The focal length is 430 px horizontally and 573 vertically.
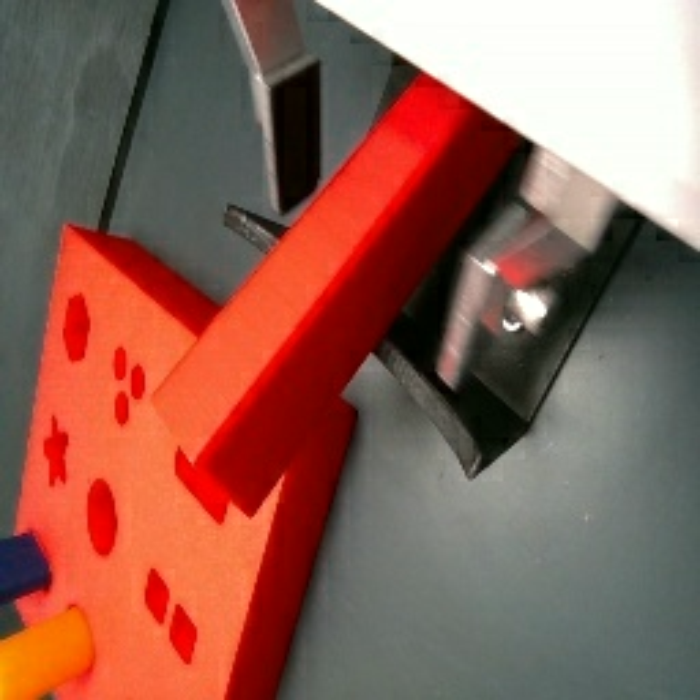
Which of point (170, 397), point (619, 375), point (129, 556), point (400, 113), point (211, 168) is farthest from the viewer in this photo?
point (211, 168)

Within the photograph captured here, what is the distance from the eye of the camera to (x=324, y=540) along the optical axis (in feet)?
0.763

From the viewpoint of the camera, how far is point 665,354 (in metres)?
0.152

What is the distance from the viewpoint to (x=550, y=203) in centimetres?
9.9

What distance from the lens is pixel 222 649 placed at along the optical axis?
20.4 cm

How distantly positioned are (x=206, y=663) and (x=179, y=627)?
28 mm

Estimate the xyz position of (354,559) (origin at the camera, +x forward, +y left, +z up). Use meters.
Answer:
(0.222, -0.006, -0.080)

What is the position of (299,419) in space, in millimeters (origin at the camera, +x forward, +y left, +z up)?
(126, 12, -15)

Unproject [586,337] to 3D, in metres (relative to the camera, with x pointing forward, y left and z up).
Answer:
(0.165, -0.095, 0.004)

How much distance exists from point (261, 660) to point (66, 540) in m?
0.161

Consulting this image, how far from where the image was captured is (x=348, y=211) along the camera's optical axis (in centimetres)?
12.4

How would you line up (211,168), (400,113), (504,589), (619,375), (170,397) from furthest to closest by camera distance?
(211,168), (504,589), (619,375), (400,113), (170,397)

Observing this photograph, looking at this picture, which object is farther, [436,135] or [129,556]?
[129,556]

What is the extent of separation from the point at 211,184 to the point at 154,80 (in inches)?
3.82

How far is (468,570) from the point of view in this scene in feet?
0.622

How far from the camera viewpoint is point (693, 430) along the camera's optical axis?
148 millimetres

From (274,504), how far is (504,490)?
0.325ft

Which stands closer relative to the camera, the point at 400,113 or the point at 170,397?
the point at 170,397

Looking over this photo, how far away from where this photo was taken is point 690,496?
0.485ft

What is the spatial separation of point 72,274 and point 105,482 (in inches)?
4.24

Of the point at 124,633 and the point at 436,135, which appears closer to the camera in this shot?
the point at 436,135

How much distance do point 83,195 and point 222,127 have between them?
0.144 metres

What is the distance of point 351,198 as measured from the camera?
0.126 meters
